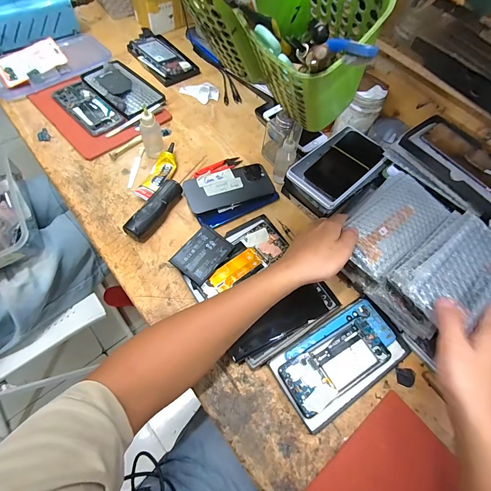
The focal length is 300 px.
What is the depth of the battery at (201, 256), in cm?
48.8
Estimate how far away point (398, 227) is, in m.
0.445
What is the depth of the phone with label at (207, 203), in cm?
56.4
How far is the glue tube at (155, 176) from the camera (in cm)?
56.8
